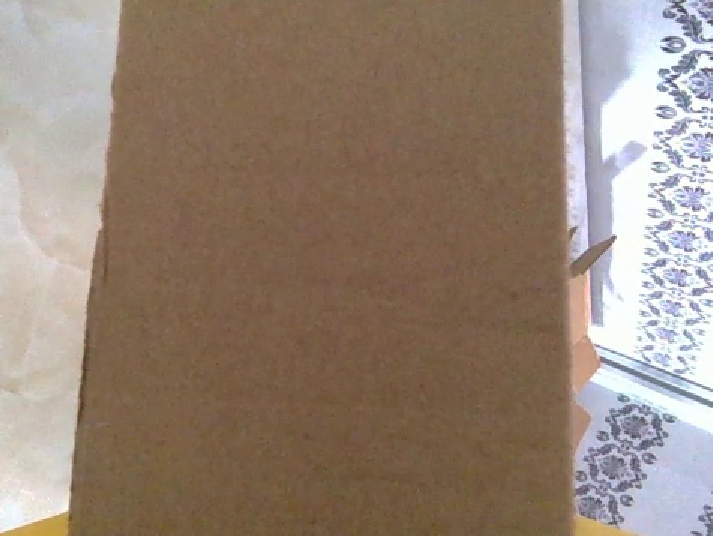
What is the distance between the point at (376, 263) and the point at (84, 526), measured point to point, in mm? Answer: I get 40 millimetres.
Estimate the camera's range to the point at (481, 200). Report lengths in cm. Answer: It's roughly 6.6 centimetres from the lens.
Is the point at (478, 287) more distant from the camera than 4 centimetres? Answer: yes
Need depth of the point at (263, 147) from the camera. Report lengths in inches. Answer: 2.5 inches, roughly.
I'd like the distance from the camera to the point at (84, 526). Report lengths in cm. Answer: Approximately 5.7 centimetres.
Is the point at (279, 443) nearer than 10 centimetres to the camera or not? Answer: yes
